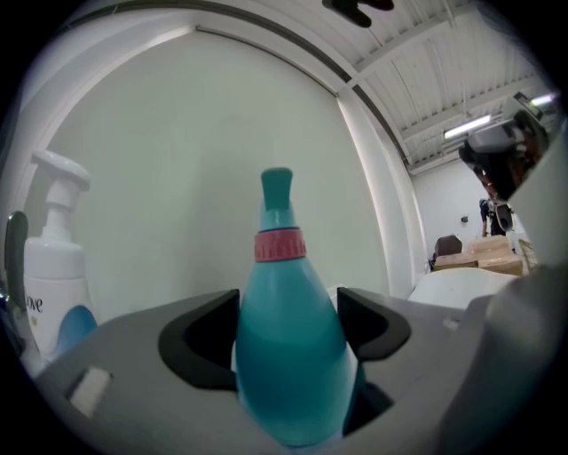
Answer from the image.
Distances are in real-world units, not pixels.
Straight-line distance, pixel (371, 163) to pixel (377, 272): 78.4cm.
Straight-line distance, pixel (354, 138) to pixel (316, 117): 53.3cm.
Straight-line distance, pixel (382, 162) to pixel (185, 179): 115.0cm.
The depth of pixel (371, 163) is 87.2cm.
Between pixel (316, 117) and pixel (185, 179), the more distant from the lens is pixel (316, 117).
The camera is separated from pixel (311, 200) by 44.7cm.
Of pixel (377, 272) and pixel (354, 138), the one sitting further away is pixel (354, 138).
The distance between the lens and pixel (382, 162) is 81.0cm.
